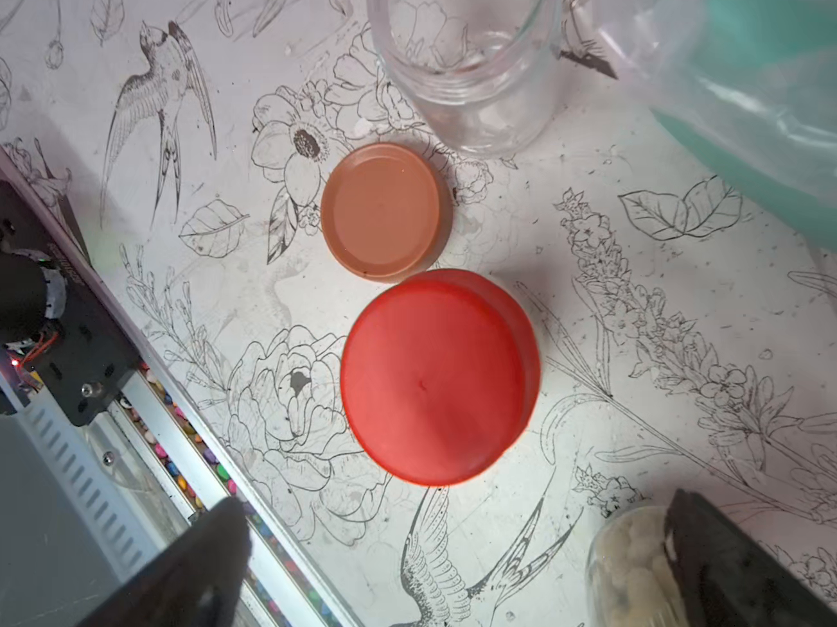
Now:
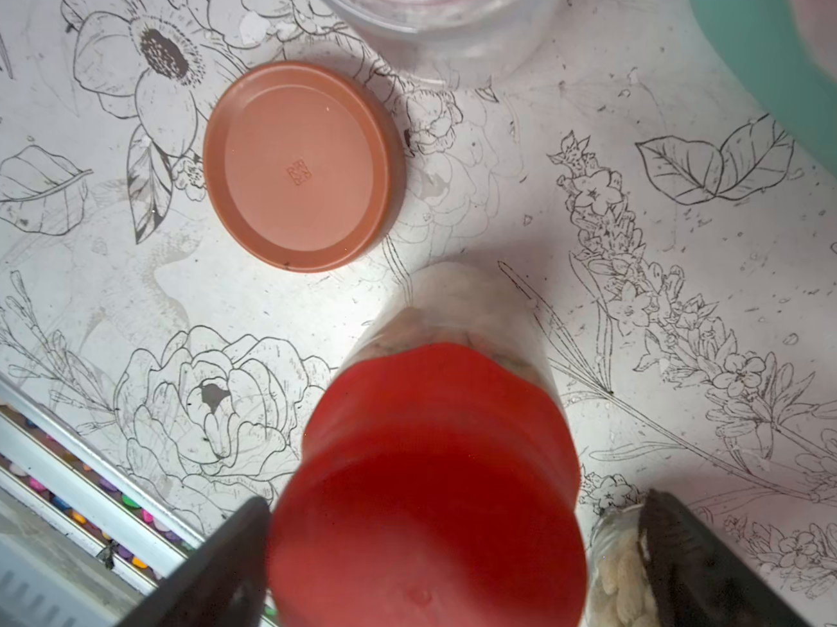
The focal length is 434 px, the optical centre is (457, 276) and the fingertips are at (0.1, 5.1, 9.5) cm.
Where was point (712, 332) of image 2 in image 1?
[694, 345]
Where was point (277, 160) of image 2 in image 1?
[367, 203]
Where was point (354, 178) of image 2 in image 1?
[416, 215]
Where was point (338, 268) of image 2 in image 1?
[399, 279]
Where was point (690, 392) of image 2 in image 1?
[680, 399]
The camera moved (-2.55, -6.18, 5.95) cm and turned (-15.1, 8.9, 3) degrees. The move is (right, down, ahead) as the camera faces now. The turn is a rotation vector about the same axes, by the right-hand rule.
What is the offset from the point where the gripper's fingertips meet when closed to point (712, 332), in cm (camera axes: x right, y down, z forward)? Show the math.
In image 1: (694, 345)
Lens distortion: small
Corrected for the turn = (694, 345) rotated by (15.1, -8.9, -3) degrees = (612, 219)
Parallax in y = 219 - 332 = -113 px
Pixels from centre = 219 - 276 = -57 px
Depth = (focal length · move down - pixels from centre · move ahead) / parallax = (434 · (-6.18) - (-57) · 5.95) / (-113) = (-2682.12 - (-339.15)) / (-113) = -2342.97 / (-113) = 20.7 cm
Right of the camera ≈ 12.2 cm
Down from the camera ≈ 2.5 cm
Offset = (right, down, depth) - fingertips = (12.2, 2.5, 20.7) - (0.1, 5.1, 9.5) = (12.1, -2.6, 11.2) cm
Would the fingertips close on that exact spot? no
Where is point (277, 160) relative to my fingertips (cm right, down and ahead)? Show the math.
In image 1: (367, 203)
Lens distortion: small
Corrected for the turn = (367, 203) rotated by (15.1, -8.9, -3) degrees = (275, 77)
Parallax in y = 77 - 160 = -83 px
Pixels from centre = 77 - 276 = -199 px
Depth = (focal length · move down - pixels from centre · move ahead) / parallax = (434 · (-6.18) - (-199) · 5.95) / (-83) = (-2682.12 - (-1184.05)) / (-83) = -1498.07 / (-83) = 18.0 cm
Right of the camera ≈ -7.5 cm
Down from the camera ≈ -4.5 cm
Offset = (right, down, depth) - fingertips = (-7.5, -4.5, 18.0) - (0.1, 5.1, 9.5) = (-7.6, -9.6, 8.5) cm
Would the fingertips close on that exact spot? no
